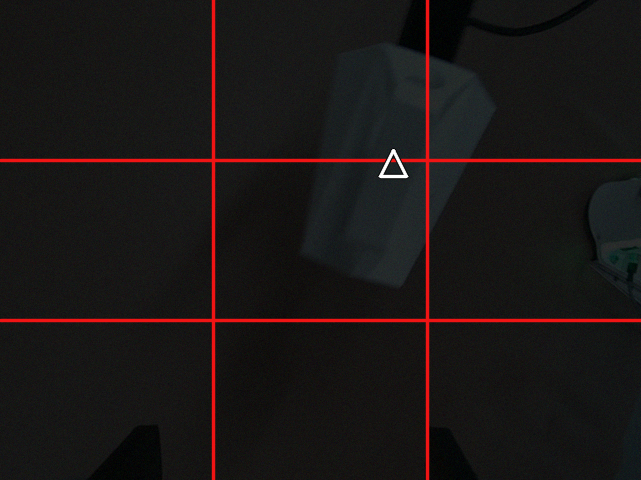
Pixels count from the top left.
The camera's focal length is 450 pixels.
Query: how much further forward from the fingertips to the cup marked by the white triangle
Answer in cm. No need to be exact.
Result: 9
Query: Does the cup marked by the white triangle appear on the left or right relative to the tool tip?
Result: right
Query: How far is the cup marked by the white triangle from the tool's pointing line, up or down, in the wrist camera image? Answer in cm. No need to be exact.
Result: 12 up
